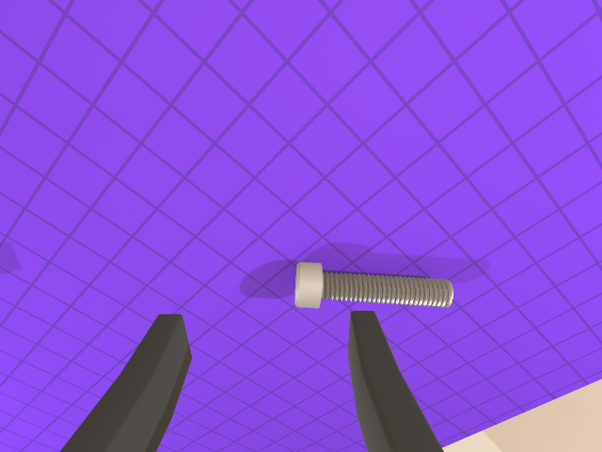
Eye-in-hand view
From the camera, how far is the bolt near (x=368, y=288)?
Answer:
235 millimetres
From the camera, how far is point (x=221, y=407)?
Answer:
343 millimetres
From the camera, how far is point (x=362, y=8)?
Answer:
171 millimetres
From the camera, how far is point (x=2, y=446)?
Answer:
385 millimetres
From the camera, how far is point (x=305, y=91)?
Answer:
191 millimetres
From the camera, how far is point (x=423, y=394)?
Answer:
330 millimetres
